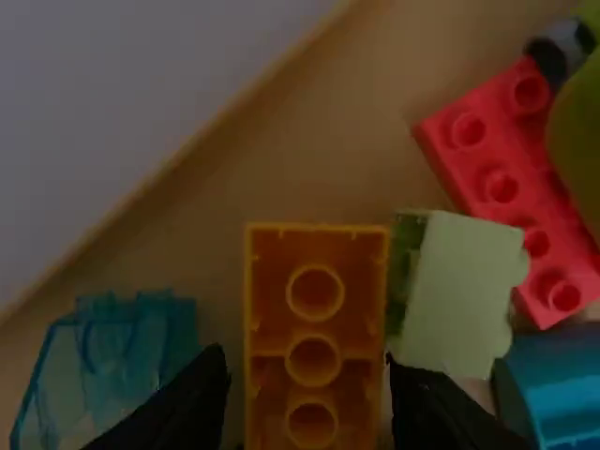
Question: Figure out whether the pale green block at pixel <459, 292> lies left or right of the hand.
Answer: Right

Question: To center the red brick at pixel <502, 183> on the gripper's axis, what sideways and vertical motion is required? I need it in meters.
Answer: 0.049 meters to the right, 0.042 meters up

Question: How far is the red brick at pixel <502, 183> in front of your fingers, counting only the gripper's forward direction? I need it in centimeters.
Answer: About 1.9 centimeters

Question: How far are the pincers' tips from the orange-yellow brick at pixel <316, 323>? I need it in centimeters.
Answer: About 1.9 centimeters

